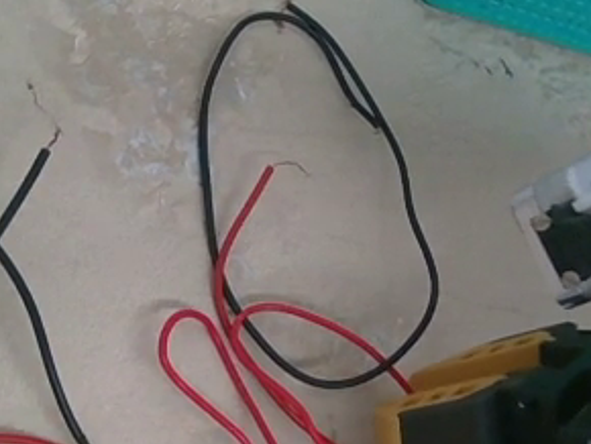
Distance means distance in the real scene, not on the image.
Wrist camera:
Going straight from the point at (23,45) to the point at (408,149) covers 0.185 metres.
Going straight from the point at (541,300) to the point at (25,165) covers 0.270 metres.
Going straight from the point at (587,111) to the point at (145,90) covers 0.295 metres.
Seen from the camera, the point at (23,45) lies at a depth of 0.289 metres.
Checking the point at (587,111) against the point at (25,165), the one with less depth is the point at (25,165).
